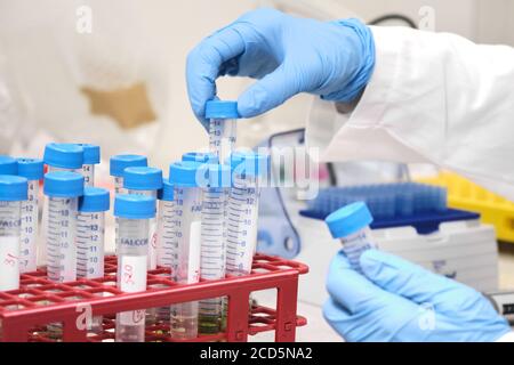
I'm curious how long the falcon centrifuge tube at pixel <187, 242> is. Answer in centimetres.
about 9.7 cm

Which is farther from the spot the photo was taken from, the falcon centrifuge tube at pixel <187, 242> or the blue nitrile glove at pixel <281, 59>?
the blue nitrile glove

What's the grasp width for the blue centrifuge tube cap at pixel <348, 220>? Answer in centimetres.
about 1.8 cm

